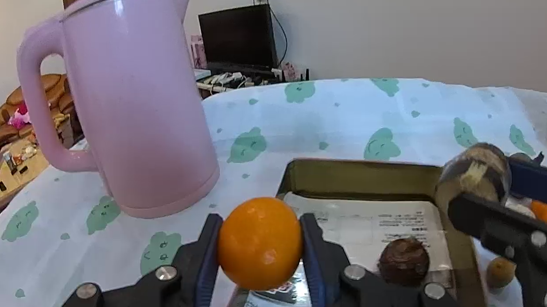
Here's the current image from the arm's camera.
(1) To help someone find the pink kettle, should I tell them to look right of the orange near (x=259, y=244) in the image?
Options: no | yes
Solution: no
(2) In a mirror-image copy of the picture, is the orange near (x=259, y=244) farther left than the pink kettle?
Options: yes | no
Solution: yes
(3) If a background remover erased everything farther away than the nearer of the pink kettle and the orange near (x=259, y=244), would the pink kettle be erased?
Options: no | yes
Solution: yes
